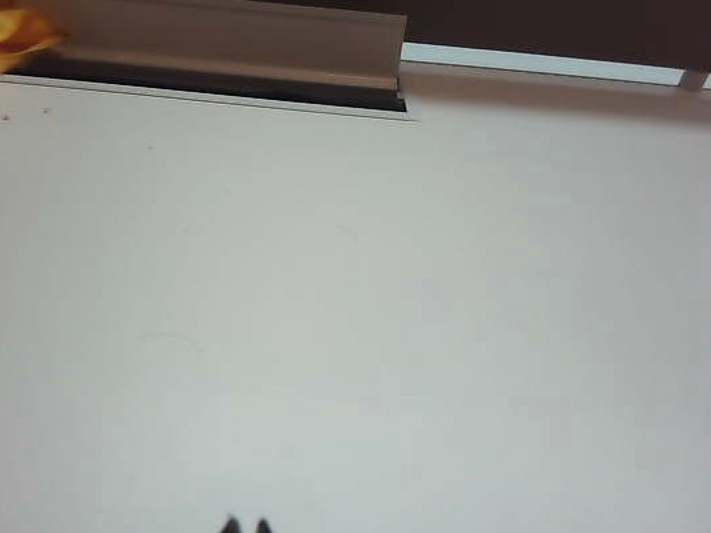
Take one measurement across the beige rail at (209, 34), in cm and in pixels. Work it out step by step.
Physical size ~ 32.5 cm
Edge pixels: (57, 20), (400, 53)
Size in pixels = sqrt((400 - 57)**2 + (53 - 20)**2) = 345 px
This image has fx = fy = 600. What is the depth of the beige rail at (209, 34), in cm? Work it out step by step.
Depth = focal length * physical size / size in pixels = 600 * 32.5 / 345 = 56.5 cm
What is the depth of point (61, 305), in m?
0.300
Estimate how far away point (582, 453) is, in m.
0.254
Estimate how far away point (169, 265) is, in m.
0.331
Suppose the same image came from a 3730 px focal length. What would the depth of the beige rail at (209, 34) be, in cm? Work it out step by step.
Depth = focal length * physical size / size in pixels = 3730 * 32.5 / 345 = 351.4 cm
